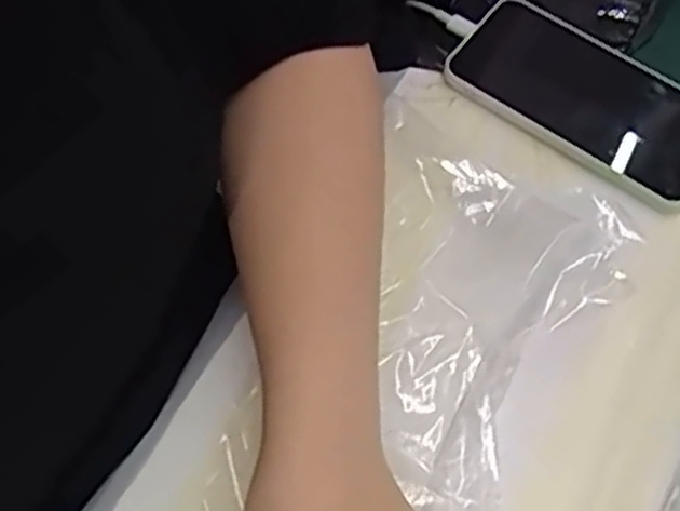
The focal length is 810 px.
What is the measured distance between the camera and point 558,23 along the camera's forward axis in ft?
1.585

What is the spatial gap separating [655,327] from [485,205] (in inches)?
4.17

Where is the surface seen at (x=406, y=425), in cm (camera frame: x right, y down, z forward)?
(3.3, 8.3, 39.6)

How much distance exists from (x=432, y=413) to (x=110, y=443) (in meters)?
0.173

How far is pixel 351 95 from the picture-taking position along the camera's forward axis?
386 millimetres

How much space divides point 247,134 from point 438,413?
16.2 centimetres

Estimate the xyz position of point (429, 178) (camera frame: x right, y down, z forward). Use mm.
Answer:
(48, -41, 436)

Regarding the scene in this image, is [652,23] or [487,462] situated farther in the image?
[652,23]

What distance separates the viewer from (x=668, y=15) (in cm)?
49.7

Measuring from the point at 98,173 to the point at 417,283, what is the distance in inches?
6.65

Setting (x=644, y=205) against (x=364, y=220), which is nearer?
(x=364, y=220)

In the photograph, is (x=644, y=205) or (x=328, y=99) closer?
(x=328, y=99)

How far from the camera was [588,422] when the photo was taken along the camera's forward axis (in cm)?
39.4

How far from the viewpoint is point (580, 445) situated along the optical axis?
39.7 centimetres

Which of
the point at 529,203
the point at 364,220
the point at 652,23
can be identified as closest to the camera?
the point at 364,220

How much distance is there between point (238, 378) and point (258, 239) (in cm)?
8.2

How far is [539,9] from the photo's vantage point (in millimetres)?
485

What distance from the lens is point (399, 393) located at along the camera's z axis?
1.317 ft

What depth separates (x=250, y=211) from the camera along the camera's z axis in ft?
1.183

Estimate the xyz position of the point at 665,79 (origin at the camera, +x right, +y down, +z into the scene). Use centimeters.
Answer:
(19.0, -10.3, 46.7)

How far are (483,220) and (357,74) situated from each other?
105 mm

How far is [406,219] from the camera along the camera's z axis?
1.389 feet

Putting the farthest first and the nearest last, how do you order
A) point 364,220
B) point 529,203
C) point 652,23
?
point 652,23
point 529,203
point 364,220
